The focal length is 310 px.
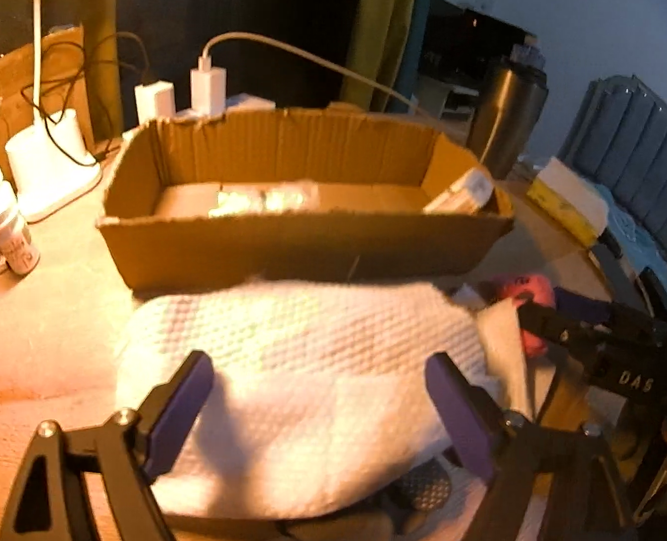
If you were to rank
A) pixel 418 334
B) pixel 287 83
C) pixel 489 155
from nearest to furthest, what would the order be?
pixel 418 334
pixel 489 155
pixel 287 83

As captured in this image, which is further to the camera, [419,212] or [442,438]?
[419,212]

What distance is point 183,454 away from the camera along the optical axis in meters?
0.094

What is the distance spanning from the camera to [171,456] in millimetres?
63

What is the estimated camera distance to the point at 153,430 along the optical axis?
59 millimetres

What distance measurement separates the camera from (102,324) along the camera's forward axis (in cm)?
14.5

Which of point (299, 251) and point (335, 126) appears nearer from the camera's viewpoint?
point (299, 251)

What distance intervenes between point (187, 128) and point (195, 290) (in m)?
0.131

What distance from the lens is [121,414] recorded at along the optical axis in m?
0.060

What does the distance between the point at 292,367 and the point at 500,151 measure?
0.374m

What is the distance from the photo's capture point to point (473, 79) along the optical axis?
3.807ft

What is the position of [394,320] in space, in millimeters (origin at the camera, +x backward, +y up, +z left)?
(-134, -22, -28)

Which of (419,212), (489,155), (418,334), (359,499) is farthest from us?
(489,155)

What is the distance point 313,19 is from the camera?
0.667 m

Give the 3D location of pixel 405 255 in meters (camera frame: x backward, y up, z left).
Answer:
(-0.184, 0.009, -0.044)

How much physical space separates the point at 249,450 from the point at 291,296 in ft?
0.235

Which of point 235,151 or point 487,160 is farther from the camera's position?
point 487,160

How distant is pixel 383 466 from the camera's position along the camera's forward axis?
9.6 centimetres

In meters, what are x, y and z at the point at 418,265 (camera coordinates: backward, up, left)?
(-0.198, 0.004, -0.057)

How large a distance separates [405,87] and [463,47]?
2.821 feet

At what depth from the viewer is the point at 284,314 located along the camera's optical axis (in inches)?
5.25

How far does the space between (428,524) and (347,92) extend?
95.8 centimetres

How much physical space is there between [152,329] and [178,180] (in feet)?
0.545
